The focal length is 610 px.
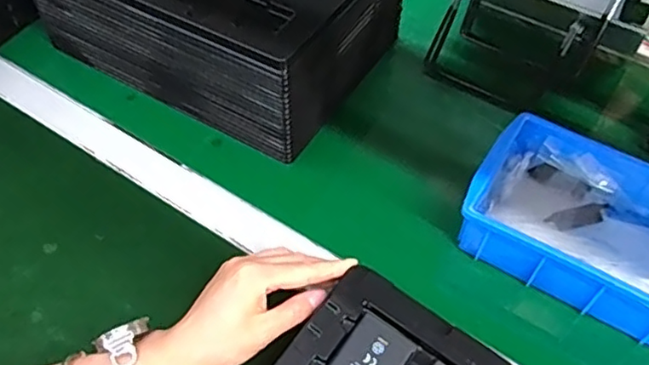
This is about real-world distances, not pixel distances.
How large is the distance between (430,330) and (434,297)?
0.144 m

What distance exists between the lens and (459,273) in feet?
1.922

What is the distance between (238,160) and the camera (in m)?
0.633

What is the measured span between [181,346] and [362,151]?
27.4cm

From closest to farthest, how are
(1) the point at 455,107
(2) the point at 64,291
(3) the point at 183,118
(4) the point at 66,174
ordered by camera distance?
(2) the point at 64,291
(4) the point at 66,174
(3) the point at 183,118
(1) the point at 455,107

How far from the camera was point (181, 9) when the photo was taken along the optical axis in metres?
0.556

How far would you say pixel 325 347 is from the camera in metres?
0.440

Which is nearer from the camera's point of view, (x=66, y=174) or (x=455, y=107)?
(x=66, y=174)

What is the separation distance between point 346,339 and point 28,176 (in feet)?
1.159

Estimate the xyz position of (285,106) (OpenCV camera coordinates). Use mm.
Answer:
(-36, -68, 558)

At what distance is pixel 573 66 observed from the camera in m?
0.636

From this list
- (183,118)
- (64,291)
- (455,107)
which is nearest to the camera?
(64,291)

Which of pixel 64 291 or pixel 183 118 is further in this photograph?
pixel 183 118

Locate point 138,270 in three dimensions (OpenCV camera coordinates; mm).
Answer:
(-167, 79, 537)

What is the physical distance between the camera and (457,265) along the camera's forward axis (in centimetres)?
58.7

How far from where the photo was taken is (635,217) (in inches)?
22.65

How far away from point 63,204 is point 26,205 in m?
0.034

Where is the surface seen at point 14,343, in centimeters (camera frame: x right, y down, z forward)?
(-26.0, 13.5, 49.4)

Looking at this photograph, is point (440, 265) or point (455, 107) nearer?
point (440, 265)

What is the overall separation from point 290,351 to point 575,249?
0.873ft

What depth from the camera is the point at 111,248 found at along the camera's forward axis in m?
0.548

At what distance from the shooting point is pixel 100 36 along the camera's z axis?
0.653 meters

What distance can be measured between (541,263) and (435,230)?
11.6cm
